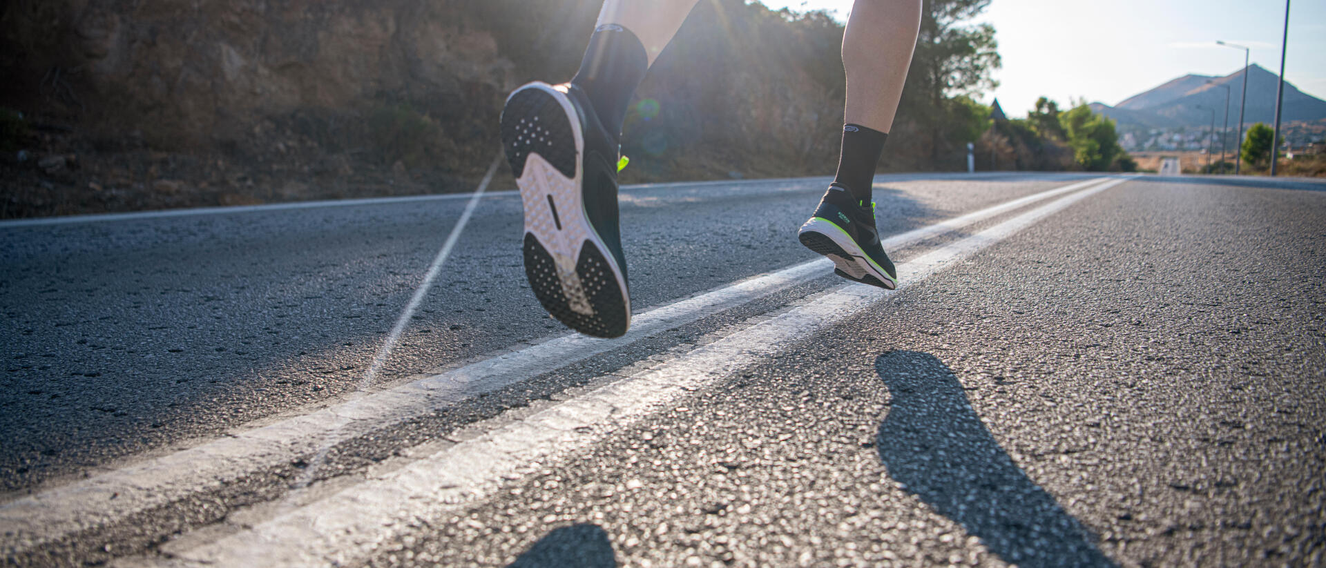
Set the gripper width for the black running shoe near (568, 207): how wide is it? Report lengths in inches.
I'd estimate 3.8 inches.
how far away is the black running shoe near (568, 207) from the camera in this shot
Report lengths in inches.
Around 32.4 inches.
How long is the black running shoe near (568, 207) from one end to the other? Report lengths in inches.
It's about 10.6 inches long.
